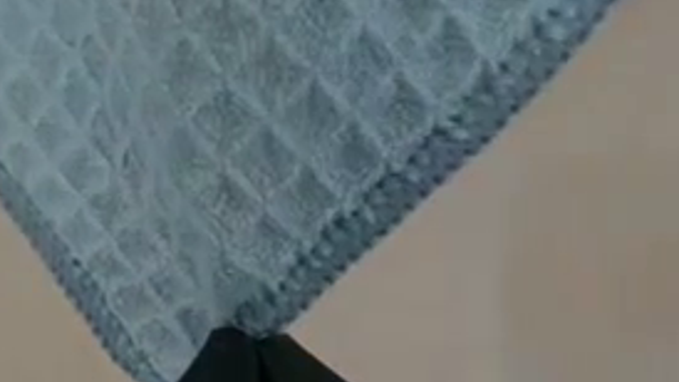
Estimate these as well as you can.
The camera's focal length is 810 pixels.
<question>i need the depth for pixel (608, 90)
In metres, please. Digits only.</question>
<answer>0.171</answer>
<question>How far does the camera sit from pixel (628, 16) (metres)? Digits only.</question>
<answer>0.164</answer>
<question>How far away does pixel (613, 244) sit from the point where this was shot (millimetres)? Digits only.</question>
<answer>191</answer>
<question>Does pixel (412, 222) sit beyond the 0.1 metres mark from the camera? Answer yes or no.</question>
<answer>yes</answer>
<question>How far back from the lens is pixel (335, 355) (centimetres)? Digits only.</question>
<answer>19.1</answer>
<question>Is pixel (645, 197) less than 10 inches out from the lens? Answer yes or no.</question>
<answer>yes</answer>
